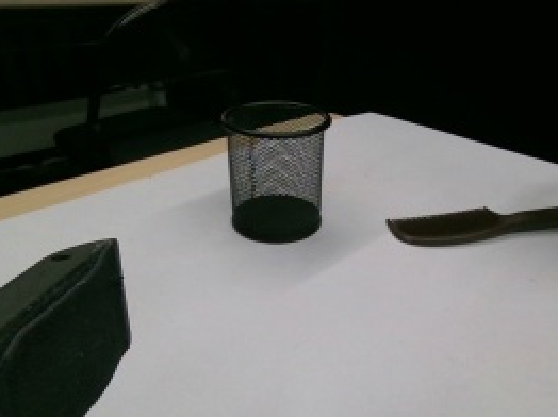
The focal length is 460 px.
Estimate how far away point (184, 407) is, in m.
0.255
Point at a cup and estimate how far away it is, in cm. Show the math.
Location: (263, 207)
Edges: (276, 101), (276, 241)
Apparent size = 241 − 101 = 140 px
Actual size ≈ 12.6 cm
Depth = focal length × actual size / apparent size = 460 × 12.6 / 140 = 41.4 cm
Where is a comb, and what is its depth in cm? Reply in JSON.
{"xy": [458, 228], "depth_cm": 42.3}
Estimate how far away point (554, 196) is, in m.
0.510
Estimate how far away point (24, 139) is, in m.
1.521
